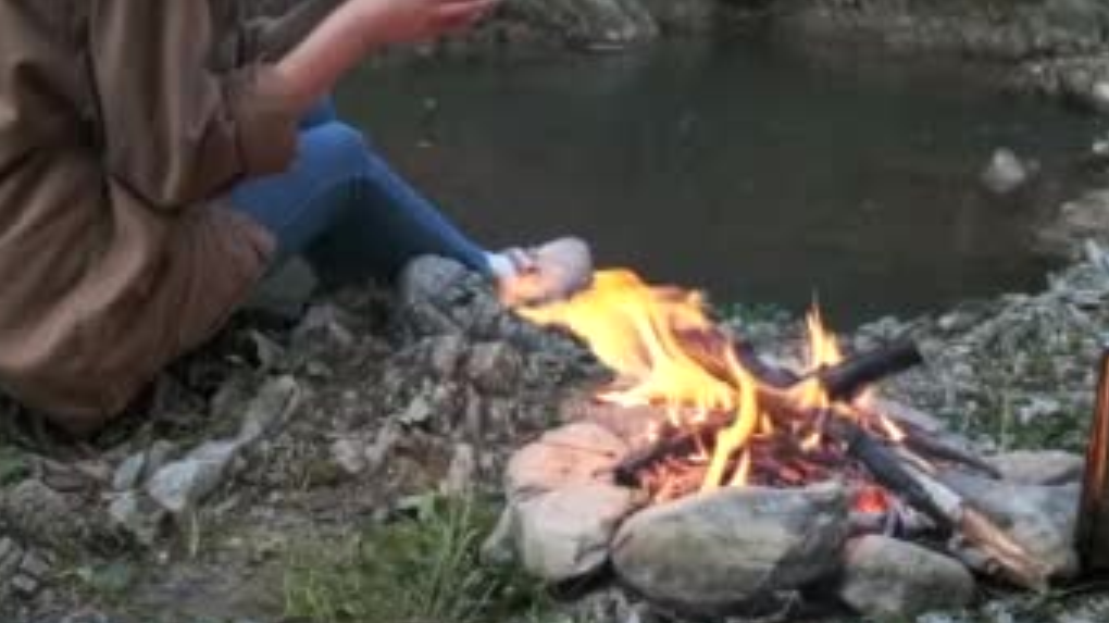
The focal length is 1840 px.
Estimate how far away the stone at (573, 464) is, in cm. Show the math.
Endpoints: (504, 475), (628, 446)
True span ≈ 20.2 cm
Apparent span = sqrt((628 - 504)^2 + (475 - 446)^2) = 127 px
Distance from the camera = focal length * true span / apparent span = 1840 * 20.2 / 127 = 292.7 cm
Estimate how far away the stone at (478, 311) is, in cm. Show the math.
Endpoints: (393, 330), (547, 338)
True span ≈ 30.4 cm
Apparent span = sqrt((547 - 393)^2 + (338 - 330)^2) = 154 px
Distance from the camera = focal length * true span / apparent span = 1840 * 30.4 / 154 = 363.2 cm
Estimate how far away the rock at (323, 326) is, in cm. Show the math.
Endpoints: (291, 336), (357, 337)
True span ≈ 12.6 cm
Apparent span = sqrt((357 - 291)^2 + (337 - 336)^2) = 66 px
Distance from the camera = focal length * true span / apparent span = 1840 * 12.6 / 66 = 351.3 cm
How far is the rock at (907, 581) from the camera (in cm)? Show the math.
Endpoints: (841, 569), (974, 596)
True span ≈ 19.2 cm
Apparent span = sqrt((974 - 841)^2 + (596 - 569)^2) = 136 px
Distance from the camera = focal length * true span / apparent span = 1840 * 19.2 / 136 = 259.8 cm
